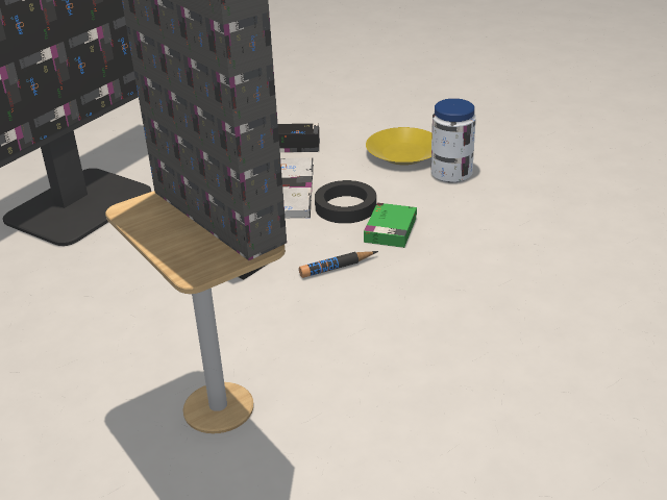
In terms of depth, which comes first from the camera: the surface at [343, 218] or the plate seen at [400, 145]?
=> the surface at [343, 218]
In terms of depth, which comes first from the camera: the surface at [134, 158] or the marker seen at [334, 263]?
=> the marker seen at [334, 263]
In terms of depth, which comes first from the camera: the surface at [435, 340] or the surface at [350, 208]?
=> the surface at [435, 340]
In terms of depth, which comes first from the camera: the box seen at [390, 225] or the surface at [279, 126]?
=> the box seen at [390, 225]
